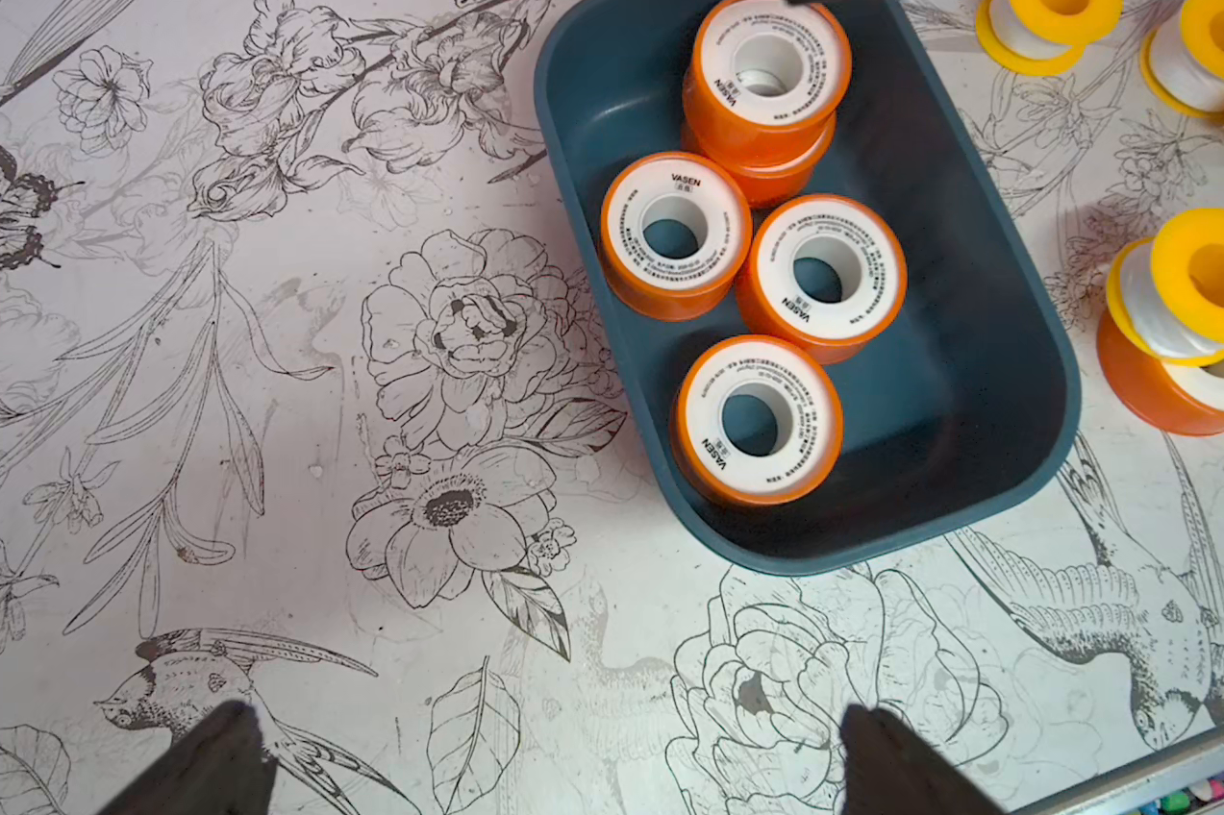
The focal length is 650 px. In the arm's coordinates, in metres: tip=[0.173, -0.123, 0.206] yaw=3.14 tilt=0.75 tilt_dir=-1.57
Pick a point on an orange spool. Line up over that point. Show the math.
Orange spool: at (770, 57)
Spot straight below the gripper: (561, 630)
Gap right in the picture ≈ 0.101 m
Gap up in the picture ≈ 0.239 m
Picture right, in the arm's axes = (cos(yaw), sin(yaw)) = (cos(3.14), sin(3.14)) = (-1.000, 0.002)
Picture up, in the arm's axes = (-sin(yaw), cos(yaw)) = (-0.002, -1.000)
Move = gap right × picture right + gap up × picture up = 0.101 × (-1.000, 0.002) + 0.239 × (-0.002, -1.000) = (-0.101, -0.239) m
New position = tip + move = (0.173, -0.123) + (-0.101, -0.239) = (0.072, -0.362) m
Length of the move = √((-0.101)² + (-0.239)²) = 0.259 m
Lined up to begin with (within 0.02 m)? 0.259 ≥ 0.02, so no
